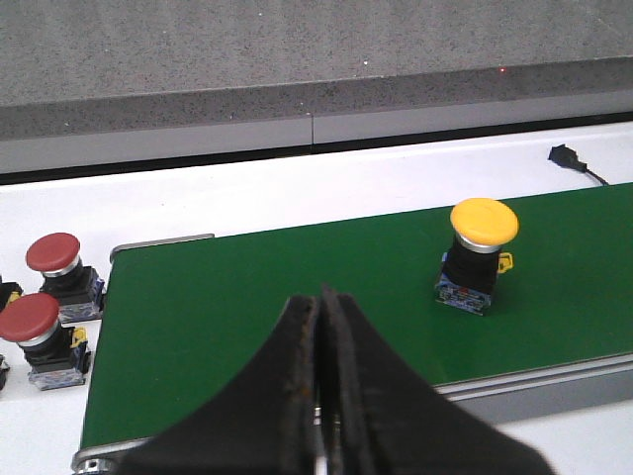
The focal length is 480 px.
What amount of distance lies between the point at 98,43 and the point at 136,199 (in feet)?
0.680

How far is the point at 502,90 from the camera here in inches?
21.63

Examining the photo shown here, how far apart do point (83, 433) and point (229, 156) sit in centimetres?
35.3

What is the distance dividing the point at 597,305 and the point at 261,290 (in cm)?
22.9

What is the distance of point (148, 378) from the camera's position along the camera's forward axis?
297mm

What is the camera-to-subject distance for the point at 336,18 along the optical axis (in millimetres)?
626

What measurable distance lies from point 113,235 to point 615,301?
43.2 cm

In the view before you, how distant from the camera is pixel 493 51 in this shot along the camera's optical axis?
21.59 inches

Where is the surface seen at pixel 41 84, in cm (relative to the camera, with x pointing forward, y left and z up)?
(50.7, 28.6, 13.6)

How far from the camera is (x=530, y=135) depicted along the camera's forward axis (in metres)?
0.590

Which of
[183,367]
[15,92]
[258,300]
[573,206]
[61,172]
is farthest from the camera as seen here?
[61,172]

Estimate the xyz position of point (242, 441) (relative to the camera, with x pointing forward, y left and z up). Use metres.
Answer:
(0.059, 0.009, -0.027)

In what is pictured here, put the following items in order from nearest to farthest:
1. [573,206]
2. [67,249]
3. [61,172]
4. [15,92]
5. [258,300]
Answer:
1. [258,300]
2. [67,249]
3. [573,206]
4. [15,92]
5. [61,172]

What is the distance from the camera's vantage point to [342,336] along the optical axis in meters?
0.095

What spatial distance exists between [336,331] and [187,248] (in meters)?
0.294

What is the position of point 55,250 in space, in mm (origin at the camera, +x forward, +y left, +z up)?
(366, 196, -26)

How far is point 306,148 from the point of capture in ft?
1.894

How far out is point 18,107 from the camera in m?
0.482

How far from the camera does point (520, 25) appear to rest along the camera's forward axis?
602 millimetres

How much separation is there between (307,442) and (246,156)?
0.520m

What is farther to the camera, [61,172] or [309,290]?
[61,172]

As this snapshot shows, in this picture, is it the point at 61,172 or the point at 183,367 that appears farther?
the point at 61,172

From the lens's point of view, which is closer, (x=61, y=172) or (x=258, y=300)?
(x=258, y=300)
